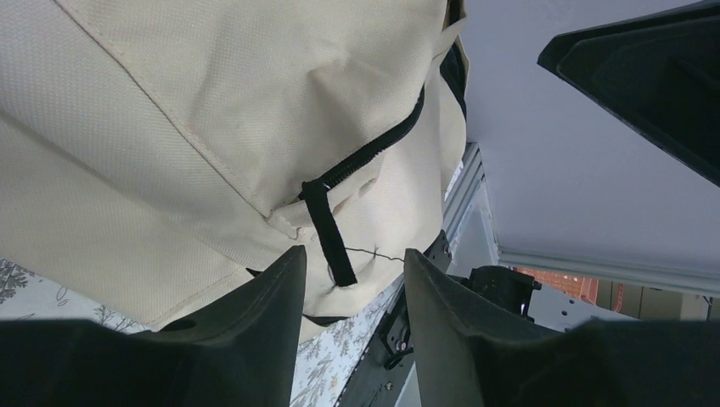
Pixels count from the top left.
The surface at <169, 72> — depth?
11.2 cm.
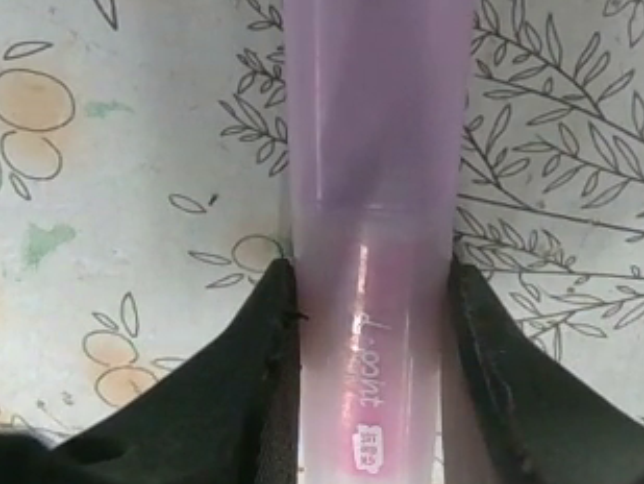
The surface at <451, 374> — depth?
12.9 cm.
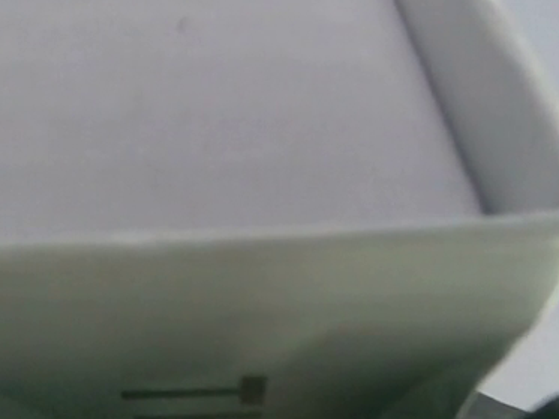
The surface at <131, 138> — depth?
6.5 cm.
